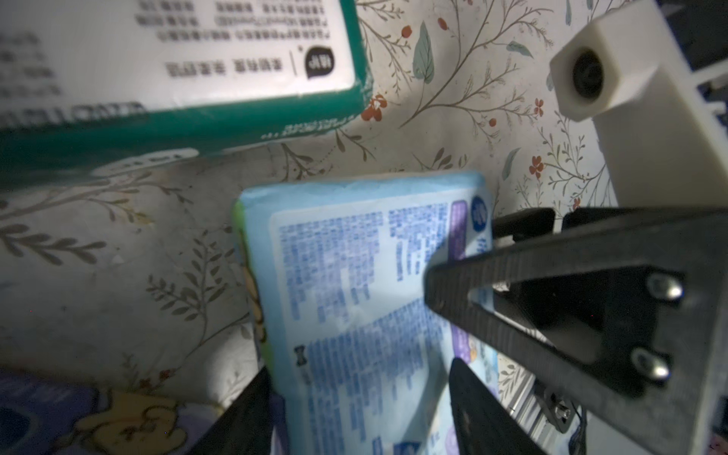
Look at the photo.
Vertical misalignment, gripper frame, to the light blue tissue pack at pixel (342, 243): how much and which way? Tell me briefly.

Looks like 5.0 cm up.

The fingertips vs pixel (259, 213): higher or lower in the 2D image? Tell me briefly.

The fingertips are lower in the 2D image.

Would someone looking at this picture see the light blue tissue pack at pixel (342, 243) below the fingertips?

No.

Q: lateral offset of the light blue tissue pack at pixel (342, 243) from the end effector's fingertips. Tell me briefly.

Roughly 0.6 cm left.

